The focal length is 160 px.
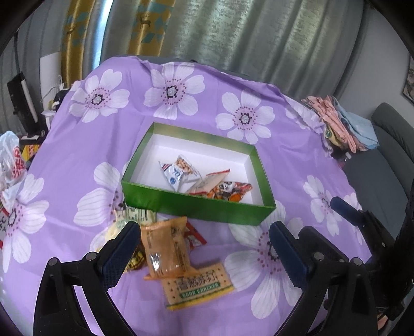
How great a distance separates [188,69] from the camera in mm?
476

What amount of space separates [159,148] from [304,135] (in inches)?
22.52

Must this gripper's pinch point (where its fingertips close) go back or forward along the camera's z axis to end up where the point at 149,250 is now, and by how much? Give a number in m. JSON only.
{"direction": "forward", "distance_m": 0.056}

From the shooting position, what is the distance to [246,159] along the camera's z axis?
0.428m

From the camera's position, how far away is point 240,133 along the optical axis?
0.564 meters

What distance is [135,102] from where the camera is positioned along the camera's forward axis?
49.8cm

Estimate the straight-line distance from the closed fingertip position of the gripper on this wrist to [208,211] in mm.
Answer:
135

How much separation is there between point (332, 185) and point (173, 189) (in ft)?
2.250

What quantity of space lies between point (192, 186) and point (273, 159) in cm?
32.0

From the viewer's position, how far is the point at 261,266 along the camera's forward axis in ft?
0.799

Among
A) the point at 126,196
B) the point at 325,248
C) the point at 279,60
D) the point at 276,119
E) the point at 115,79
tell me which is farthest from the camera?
the point at 279,60

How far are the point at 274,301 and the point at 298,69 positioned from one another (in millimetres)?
1274

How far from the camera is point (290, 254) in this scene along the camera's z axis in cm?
7.2

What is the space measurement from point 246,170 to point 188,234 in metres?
0.245

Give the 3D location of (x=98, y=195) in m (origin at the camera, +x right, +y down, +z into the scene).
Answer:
(-0.203, 0.035, 0.250)

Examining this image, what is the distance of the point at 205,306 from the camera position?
179mm

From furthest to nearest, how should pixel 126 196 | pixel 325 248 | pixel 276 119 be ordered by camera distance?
pixel 276 119 → pixel 126 196 → pixel 325 248

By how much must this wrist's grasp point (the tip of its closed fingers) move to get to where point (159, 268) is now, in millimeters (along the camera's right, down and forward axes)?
(-60, 86, 49)

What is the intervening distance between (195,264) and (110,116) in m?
0.485

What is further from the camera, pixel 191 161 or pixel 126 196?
pixel 191 161

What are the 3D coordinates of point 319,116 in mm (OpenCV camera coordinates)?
(555, -292, 590)

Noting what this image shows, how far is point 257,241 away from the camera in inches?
11.02

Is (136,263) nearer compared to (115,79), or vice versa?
(136,263)

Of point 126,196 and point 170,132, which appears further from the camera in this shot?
point 170,132

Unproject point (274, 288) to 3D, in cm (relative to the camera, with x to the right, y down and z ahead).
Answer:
(12.3, 20.0, 21.3)

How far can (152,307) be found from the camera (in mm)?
157

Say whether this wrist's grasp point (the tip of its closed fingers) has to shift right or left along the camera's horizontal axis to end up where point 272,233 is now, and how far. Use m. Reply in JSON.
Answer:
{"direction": "right", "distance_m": 0.046}
